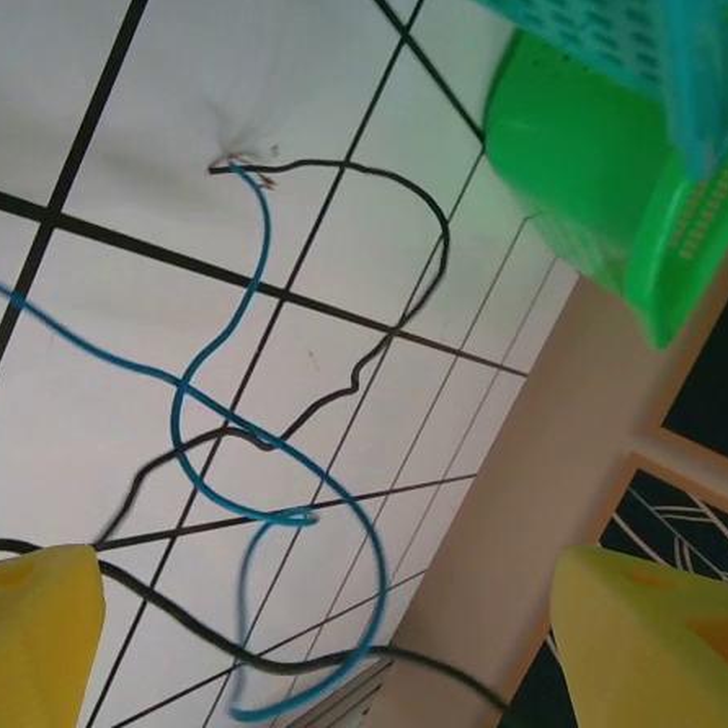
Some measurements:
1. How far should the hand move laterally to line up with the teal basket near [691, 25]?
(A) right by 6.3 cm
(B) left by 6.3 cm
A
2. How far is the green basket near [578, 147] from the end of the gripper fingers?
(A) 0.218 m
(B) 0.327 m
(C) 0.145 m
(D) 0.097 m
A
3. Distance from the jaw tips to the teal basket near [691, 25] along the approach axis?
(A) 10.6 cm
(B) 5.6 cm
B
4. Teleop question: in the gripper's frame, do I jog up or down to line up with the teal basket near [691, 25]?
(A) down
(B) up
B
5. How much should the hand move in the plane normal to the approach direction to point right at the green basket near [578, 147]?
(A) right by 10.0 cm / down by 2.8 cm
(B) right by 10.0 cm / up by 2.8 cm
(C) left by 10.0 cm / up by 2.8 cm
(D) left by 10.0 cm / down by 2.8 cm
B
